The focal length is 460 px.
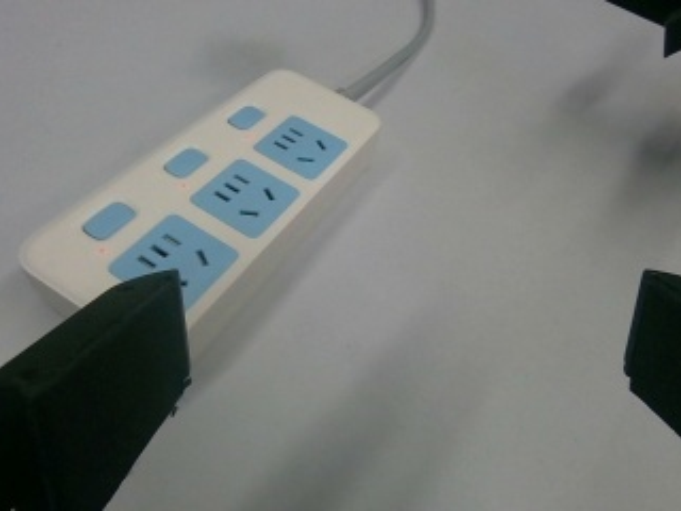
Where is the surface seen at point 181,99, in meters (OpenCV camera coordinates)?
(-0.093, -0.092, 0.275)

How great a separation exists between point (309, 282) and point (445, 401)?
79mm

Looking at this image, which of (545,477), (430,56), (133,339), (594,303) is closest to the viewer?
(133,339)

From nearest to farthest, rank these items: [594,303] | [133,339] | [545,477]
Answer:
[133,339] < [545,477] < [594,303]

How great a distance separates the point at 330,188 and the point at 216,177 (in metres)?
0.053

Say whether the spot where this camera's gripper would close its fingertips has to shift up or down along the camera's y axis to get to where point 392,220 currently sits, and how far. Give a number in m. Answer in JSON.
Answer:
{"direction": "up", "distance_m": 0.026}

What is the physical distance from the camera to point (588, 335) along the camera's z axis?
21.6 centimetres

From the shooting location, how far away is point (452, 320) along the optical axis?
21.1cm

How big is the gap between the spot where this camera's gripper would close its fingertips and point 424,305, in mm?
105

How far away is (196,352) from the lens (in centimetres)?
17.8

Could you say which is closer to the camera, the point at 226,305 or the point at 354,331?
the point at 226,305

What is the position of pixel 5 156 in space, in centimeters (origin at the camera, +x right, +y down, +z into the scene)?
(-16.2, -4.8, 23.0)

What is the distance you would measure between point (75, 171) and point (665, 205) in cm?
34.2

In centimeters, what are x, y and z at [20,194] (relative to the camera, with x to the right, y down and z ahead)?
(-14.7, -2.8, 21.9)

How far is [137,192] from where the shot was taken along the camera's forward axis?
19.4cm

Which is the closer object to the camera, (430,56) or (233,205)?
(233,205)

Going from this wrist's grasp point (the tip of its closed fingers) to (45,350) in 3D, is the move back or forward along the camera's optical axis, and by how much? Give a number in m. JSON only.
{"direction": "back", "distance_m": 0.049}

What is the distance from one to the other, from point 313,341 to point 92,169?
142mm

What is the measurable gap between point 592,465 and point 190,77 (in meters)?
0.295

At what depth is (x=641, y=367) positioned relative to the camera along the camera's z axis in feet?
0.268

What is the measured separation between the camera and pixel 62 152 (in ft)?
0.780

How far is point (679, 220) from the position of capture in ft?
0.911

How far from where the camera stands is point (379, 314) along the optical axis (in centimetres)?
20.8

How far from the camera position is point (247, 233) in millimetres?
189

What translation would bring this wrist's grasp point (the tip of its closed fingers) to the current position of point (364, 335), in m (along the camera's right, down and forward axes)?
(-0.005, 0.027, 0.088)

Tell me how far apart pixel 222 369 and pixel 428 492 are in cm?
9.0

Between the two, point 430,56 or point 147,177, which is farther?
point 430,56
